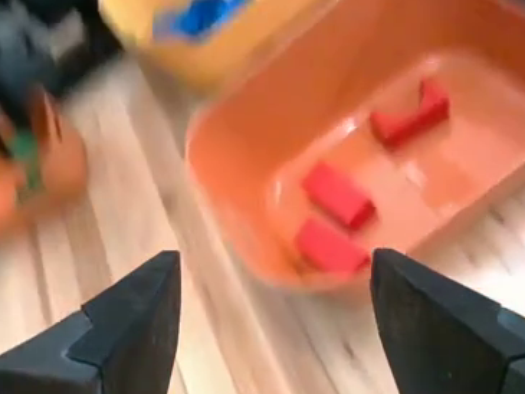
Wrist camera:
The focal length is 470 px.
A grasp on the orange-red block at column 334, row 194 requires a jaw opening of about 3.3 centimetres.
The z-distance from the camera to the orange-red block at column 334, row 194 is 39.6 centimetres.
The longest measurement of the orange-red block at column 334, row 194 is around 6.4 centimetres.
